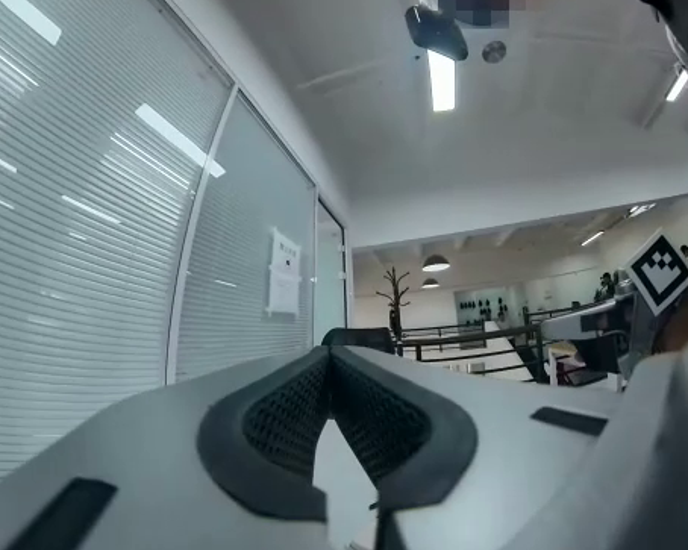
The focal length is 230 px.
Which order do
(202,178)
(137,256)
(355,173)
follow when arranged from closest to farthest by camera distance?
(137,256) < (202,178) < (355,173)

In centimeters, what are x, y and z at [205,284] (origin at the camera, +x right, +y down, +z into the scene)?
(-51.2, 4.8, 77.2)

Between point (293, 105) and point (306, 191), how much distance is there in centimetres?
74.8

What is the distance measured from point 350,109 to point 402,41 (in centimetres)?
91.7

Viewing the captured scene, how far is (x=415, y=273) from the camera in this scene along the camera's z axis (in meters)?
5.821

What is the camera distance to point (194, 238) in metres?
0.727

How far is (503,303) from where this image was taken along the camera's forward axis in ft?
19.471

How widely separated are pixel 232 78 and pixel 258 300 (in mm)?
1173

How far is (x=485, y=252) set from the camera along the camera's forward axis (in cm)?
565.3

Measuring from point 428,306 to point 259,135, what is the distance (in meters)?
5.821

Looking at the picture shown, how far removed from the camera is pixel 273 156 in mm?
1247

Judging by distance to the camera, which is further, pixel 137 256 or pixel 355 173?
pixel 355 173

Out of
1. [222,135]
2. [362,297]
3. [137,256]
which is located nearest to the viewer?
[137,256]

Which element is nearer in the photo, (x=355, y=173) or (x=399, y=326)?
(x=399, y=326)

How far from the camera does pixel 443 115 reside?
7.417 feet

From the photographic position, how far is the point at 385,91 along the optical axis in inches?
76.51

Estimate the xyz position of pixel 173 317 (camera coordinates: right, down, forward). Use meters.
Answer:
(-0.534, 0.154, 0.626)

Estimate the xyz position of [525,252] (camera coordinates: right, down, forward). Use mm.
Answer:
(4884, -437, 5321)

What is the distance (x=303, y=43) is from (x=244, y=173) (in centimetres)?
161.6

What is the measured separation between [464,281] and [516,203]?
3.662 m

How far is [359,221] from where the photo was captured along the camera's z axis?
2773 mm

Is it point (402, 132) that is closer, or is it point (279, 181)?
point (279, 181)

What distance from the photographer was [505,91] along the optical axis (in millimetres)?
1893
